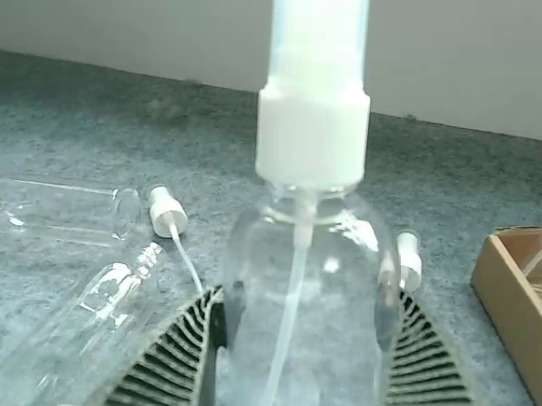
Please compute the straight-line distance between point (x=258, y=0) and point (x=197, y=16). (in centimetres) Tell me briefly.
The distance from point (x=258, y=0) to point (x=197, y=16) is 7.2 cm.
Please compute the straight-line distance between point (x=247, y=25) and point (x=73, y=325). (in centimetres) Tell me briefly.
The distance from point (x=247, y=25) to point (x=73, y=325) is 33.2 cm.
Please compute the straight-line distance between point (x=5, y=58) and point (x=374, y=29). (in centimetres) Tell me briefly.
The distance from point (x=5, y=58) to point (x=374, y=29) is 46.0 cm.
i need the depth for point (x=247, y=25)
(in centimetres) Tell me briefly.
In camera coordinates, point (x=247, y=25) has a depth of 44.1 cm.
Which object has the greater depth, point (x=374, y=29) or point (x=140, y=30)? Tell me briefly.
Ranking point (x=374, y=29) and point (x=140, y=30) by depth, the farther comes out as point (x=140, y=30).
